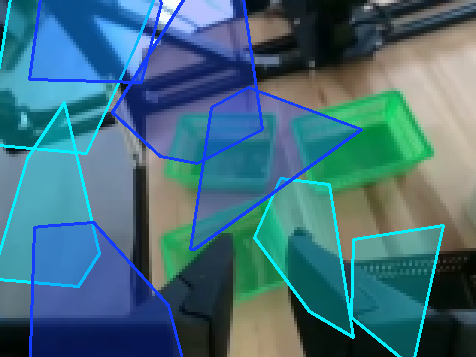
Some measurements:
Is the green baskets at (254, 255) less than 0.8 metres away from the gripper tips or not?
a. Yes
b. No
a. Yes
